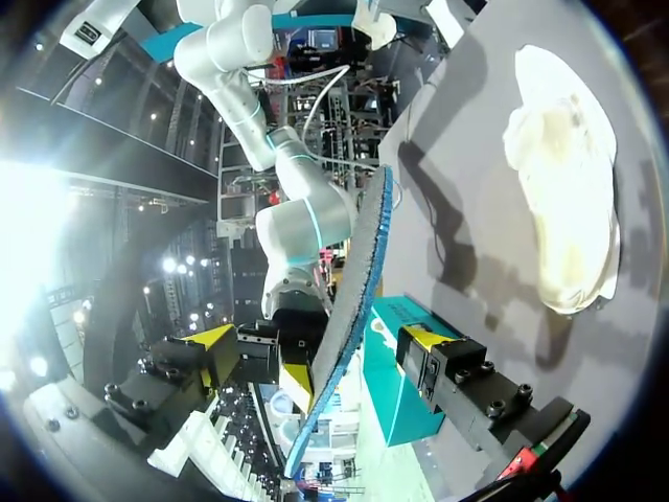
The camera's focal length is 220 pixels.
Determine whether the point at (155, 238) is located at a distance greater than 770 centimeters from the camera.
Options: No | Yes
No
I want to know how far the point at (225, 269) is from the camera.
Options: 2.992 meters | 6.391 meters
6.391 meters
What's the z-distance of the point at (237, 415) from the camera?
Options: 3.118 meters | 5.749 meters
5.749 meters
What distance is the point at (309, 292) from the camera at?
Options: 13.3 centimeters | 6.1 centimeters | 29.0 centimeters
29.0 centimeters
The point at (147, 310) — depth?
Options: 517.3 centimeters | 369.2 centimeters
369.2 centimeters
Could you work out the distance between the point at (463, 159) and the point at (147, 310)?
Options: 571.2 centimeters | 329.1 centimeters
571.2 centimeters
